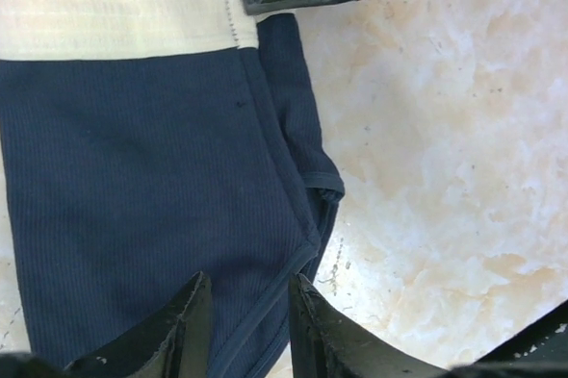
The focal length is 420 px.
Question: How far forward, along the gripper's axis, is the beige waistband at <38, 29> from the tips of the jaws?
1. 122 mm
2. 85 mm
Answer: 1

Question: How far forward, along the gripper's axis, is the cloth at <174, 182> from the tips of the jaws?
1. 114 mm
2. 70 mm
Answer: 2

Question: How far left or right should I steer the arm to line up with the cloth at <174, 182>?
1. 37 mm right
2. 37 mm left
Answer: 2

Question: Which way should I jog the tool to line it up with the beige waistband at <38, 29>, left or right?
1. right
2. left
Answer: 2

